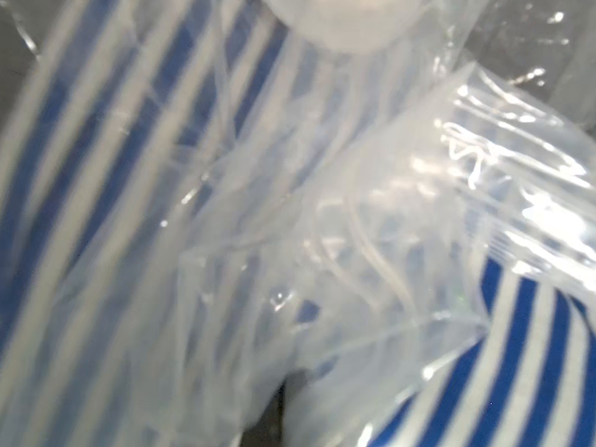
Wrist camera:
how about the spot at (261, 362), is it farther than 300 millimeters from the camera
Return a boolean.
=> false
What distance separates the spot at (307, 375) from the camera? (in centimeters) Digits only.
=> 10
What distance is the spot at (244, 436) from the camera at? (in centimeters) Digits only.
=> 8
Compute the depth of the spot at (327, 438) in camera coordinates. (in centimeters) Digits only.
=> 8
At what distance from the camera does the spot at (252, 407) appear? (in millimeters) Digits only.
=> 82
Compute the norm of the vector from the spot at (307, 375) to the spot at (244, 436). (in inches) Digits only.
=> 1
